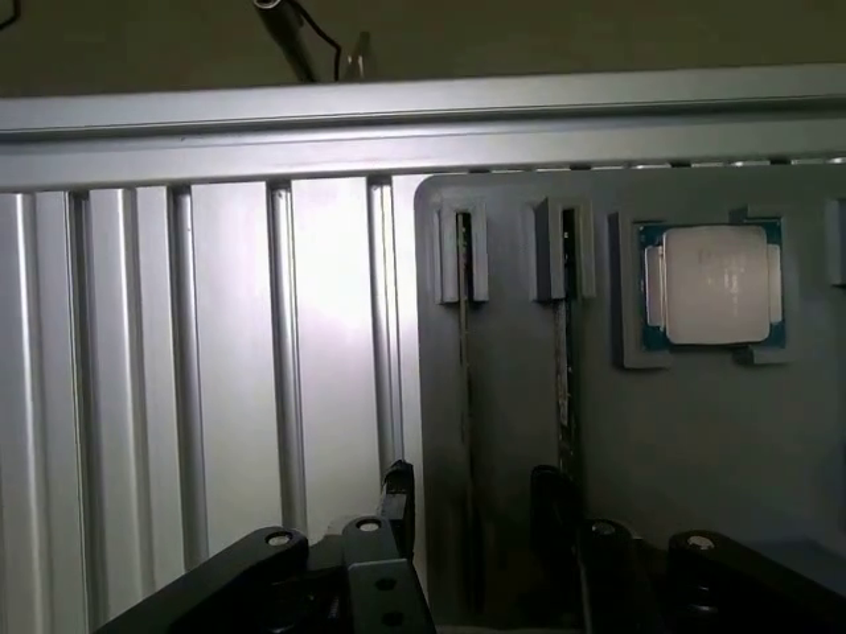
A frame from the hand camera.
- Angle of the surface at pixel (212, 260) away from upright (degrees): 90
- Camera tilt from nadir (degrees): 1
